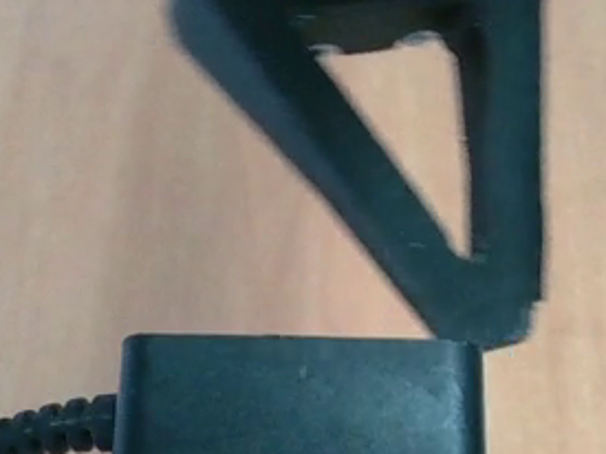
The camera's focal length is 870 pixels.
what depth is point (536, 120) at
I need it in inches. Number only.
5.7
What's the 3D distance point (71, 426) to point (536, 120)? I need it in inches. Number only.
3.6
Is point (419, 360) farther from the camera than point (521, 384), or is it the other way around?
point (521, 384)
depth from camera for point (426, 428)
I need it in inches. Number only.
3.0
